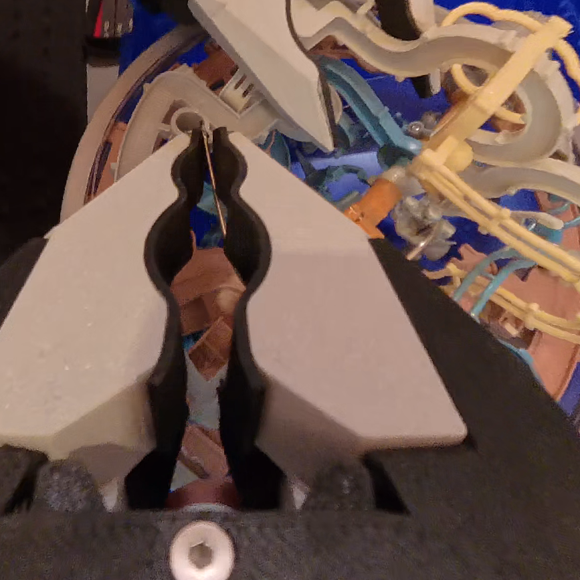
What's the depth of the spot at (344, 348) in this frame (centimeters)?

7.9

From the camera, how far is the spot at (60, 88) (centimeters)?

33.9

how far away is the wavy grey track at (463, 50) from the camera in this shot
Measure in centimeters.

14.8

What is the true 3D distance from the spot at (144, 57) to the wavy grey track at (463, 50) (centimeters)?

11.4

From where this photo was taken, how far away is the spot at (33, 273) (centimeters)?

8.2

